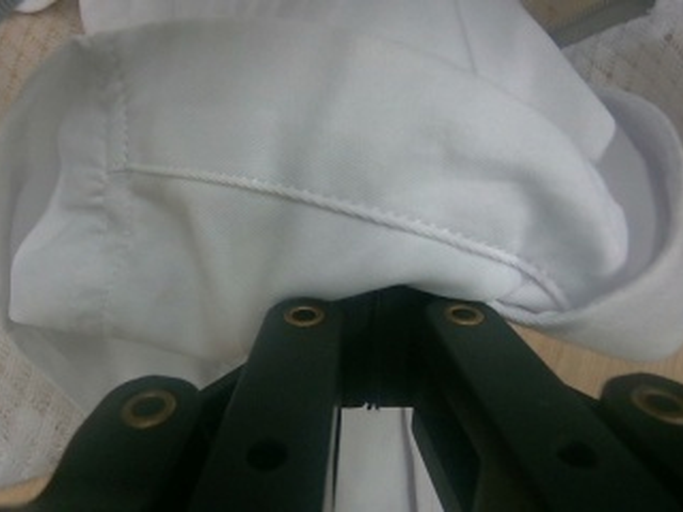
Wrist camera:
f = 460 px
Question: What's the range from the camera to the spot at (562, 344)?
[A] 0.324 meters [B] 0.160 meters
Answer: [B]

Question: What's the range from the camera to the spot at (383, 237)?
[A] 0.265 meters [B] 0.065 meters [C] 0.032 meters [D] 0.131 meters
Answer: [B]

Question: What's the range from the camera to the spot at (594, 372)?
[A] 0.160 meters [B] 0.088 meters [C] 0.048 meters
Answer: [A]

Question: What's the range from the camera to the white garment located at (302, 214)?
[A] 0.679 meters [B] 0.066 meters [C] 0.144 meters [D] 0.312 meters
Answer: [B]

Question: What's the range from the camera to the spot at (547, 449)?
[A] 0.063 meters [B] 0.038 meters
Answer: [B]

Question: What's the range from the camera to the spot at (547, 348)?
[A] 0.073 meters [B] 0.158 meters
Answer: [B]

